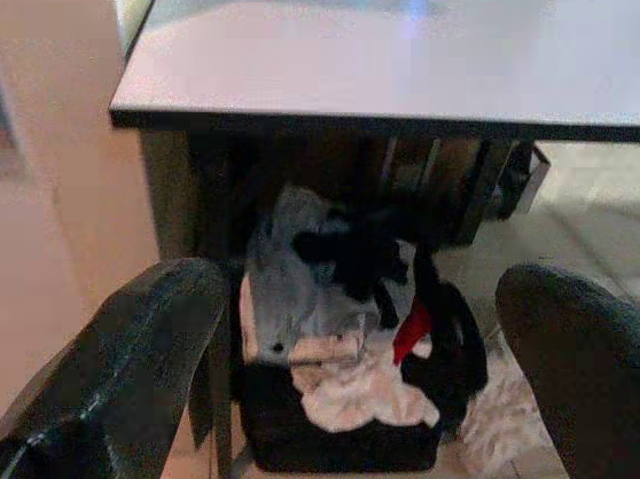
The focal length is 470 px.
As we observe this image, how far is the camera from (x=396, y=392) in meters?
0.701

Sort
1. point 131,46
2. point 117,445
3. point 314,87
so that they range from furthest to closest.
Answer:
1. point 131,46
2. point 314,87
3. point 117,445

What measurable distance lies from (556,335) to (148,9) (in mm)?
473

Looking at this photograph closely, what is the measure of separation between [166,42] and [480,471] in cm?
80.2

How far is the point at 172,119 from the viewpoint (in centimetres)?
28.6

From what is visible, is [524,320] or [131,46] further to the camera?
[131,46]

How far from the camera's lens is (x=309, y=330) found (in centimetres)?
71.3

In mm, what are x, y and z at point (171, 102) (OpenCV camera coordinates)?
(-94, -86, 293)

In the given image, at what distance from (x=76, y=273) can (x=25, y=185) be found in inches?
4.60

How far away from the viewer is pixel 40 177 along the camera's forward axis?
0.431 m

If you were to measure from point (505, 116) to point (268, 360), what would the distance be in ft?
1.654

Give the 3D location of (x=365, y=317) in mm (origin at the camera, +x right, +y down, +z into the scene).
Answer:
(71, 125, 734)

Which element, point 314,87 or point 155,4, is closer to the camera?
point 314,87

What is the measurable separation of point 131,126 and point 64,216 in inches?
9.08

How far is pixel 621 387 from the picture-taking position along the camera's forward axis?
6.5cm

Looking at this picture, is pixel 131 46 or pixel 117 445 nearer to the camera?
pixel 117 445

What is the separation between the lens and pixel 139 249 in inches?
19.60

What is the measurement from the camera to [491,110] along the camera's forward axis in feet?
1.120

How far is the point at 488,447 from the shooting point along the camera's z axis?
2.635 feet

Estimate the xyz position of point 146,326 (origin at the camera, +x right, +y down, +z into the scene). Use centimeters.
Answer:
(-2.5, 1.3, 6.8)

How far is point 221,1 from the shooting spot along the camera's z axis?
475 mm

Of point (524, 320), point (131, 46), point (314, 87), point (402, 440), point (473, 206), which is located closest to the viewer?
point (524, 320)

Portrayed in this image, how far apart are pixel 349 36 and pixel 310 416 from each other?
1.603 feet
